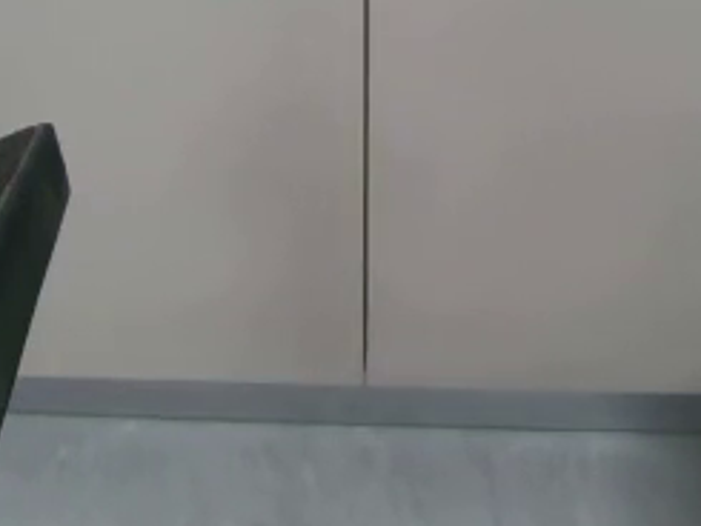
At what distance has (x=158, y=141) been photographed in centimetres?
71.2

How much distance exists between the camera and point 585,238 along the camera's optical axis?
29.76 inches

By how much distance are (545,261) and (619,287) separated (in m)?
0.070

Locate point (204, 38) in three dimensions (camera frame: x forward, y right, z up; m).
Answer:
(0.654, -0.104, 0.161)

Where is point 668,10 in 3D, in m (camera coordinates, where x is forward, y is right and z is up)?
(0.626, 0.217, 0.173)

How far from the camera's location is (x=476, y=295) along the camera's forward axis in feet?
2.635

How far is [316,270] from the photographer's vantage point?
0.791 metres

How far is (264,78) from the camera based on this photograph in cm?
67.3

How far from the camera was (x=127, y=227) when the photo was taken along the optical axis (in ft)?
2.518

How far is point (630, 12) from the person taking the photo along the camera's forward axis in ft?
2.061

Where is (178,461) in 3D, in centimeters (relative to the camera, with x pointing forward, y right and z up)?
(95.9, -17.3, -19.9)

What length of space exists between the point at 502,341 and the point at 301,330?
0.582ft

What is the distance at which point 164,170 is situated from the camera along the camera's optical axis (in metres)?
0.728

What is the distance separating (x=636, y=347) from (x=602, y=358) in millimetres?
32

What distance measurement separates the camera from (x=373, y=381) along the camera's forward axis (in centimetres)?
87.8

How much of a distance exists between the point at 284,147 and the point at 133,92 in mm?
120

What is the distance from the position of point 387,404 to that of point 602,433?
220mm

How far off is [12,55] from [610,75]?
1.420 ft
